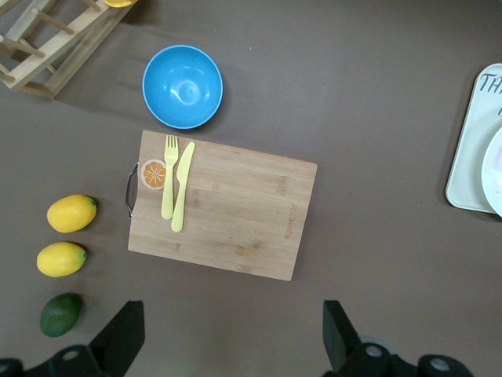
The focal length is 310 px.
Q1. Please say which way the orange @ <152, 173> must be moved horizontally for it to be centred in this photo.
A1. right

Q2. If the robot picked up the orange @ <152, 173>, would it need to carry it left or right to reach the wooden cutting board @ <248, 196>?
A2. right

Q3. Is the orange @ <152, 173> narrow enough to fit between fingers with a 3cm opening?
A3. no

